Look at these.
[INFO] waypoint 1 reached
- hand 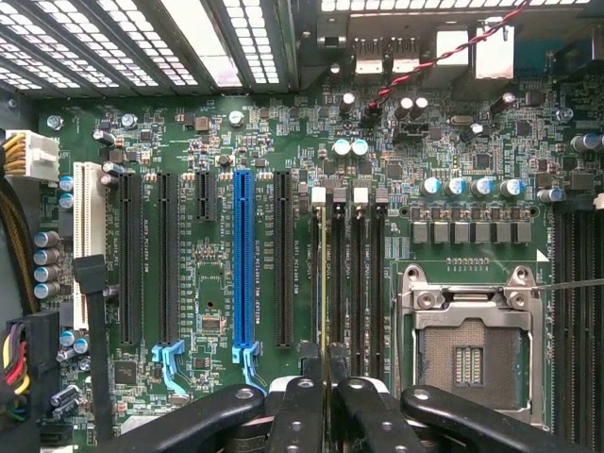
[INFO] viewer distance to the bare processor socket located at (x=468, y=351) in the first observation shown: 190 mm
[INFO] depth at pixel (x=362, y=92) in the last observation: 195 mm
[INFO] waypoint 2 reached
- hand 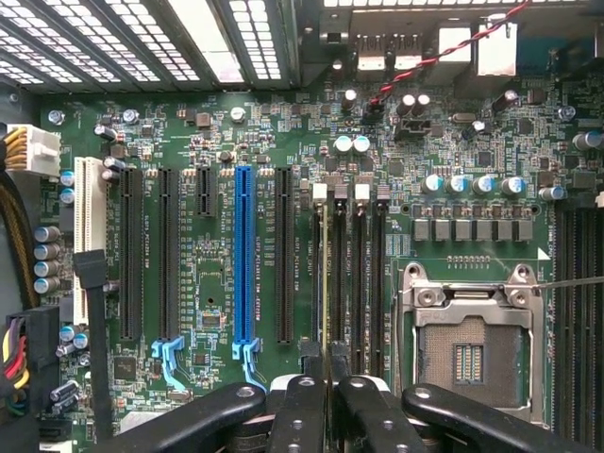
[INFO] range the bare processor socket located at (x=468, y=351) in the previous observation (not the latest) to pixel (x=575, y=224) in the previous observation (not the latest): 86 mm
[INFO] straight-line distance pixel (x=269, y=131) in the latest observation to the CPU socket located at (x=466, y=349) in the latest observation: 153 mm
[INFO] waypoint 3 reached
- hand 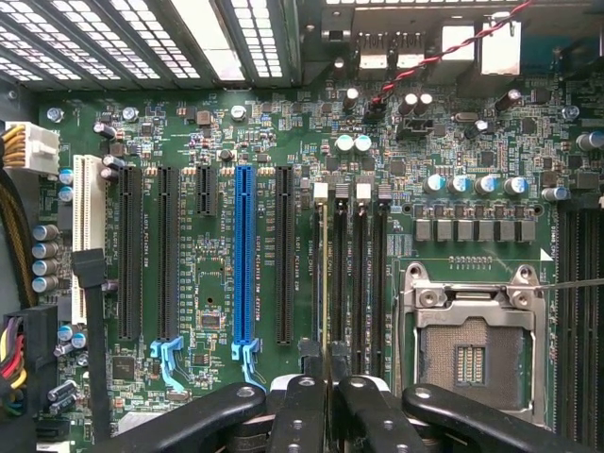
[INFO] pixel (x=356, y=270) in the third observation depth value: 191 mm
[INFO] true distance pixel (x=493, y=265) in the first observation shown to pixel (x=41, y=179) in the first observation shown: 239 mm
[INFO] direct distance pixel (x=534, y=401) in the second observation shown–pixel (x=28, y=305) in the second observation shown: 272 mm
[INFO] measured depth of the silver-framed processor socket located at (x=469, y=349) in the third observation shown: 188 mm
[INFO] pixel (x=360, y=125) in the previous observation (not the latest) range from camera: 196 mm
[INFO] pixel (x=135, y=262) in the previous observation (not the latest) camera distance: 195 mm
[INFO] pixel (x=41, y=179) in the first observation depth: 192 mm
